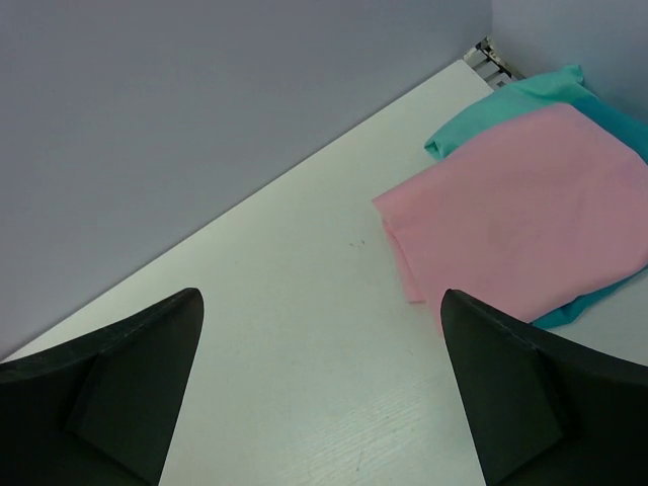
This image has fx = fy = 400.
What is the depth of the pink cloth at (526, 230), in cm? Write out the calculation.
Real span ~ 19.7 cm
Endpoints: (482, 134), (560, 305)
Apparent span = sqrt((560 - 482)**2 + (305 - 134)**2) = 188 px
Depth = focal length * real span / apparent span = 400 * 19.7 / 188 = 41.9 cm
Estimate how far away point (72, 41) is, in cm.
35.2
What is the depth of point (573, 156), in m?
0.391
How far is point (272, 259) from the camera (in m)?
0.572
